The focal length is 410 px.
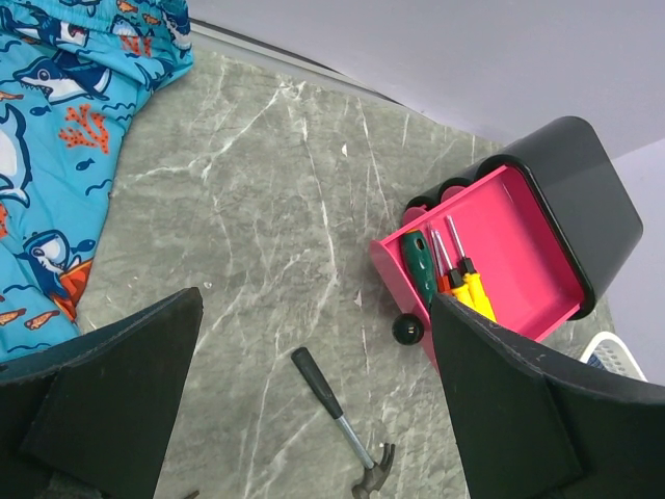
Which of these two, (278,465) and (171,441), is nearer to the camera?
(171,441)

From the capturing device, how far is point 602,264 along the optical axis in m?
0.430

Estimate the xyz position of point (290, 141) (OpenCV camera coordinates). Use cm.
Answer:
(-4.9, -13.3, 49.0)

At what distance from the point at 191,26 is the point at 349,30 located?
7.36 inches

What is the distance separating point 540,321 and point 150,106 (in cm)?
46.1

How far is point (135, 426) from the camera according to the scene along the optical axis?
0.101 metres

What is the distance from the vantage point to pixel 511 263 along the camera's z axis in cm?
44.1

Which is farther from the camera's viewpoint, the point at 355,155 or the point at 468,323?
the point at 355,155

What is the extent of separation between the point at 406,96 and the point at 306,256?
32.8 cm

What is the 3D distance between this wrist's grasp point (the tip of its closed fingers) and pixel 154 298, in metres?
0.266

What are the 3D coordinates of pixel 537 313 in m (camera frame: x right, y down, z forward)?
(0.223, 0.066, 0.437)

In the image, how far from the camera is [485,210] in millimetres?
438

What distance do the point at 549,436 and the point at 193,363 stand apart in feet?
1.140

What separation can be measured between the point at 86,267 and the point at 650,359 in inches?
36.25

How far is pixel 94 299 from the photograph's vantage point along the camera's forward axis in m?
0.340

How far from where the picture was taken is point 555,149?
0.448m

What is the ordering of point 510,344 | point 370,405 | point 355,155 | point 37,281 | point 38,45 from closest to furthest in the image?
point 510,344
point 37,281
point 38,45
point 370,405
point 355,155

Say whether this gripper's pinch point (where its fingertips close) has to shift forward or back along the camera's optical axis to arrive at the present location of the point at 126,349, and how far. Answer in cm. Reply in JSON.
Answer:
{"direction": "back", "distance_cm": 5.3}

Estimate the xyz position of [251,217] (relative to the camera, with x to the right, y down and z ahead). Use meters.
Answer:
(-0.085, -0.037, 0.437)

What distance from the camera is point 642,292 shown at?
0.770 metres

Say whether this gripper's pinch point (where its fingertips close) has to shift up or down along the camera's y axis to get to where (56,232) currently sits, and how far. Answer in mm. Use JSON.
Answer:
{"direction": "up", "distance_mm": 34}

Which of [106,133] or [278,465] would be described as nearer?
[106,133]

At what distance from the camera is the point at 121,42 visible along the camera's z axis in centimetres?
37.4

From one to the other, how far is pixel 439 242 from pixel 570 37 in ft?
1.138

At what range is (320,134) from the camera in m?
0.517

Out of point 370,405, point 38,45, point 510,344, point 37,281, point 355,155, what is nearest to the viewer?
point 510,344

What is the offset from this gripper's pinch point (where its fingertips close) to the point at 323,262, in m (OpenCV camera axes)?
(-0.003, -0.006, 0.320)
